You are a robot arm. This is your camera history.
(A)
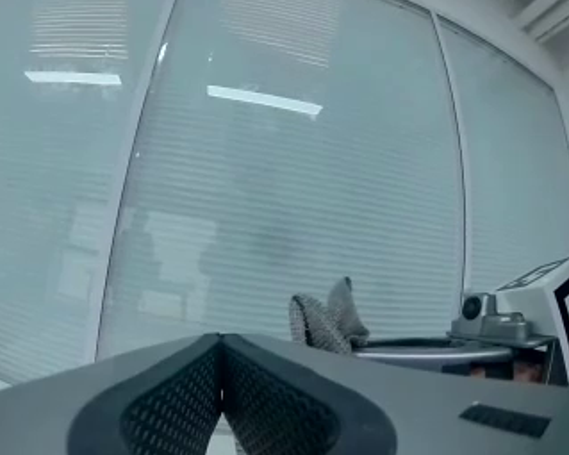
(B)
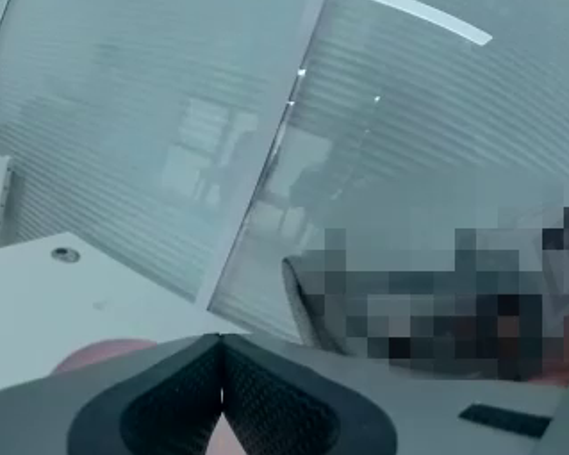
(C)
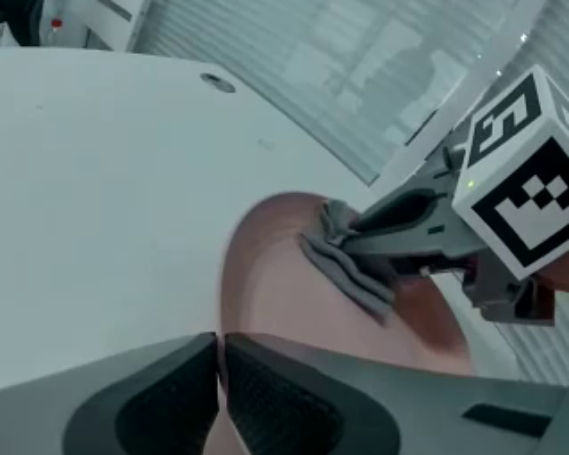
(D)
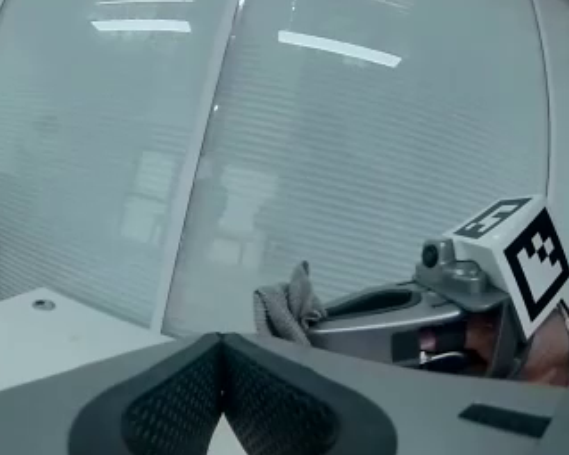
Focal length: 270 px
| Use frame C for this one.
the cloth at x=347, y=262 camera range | 9.0 inches |
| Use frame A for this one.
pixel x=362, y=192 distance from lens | 30.6 inches |
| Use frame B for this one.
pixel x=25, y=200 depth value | 22.3 inches |
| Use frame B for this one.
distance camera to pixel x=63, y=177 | 21.4 inches |
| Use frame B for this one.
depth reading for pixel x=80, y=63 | 19.0 inches |
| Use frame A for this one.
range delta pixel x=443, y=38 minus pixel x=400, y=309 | 7.6 inches |
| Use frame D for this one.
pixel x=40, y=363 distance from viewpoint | 14.4 inches |
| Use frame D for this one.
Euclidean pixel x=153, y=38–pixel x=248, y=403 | 34.9 inches |
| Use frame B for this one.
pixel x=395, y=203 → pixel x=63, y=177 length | 30.8 inches |
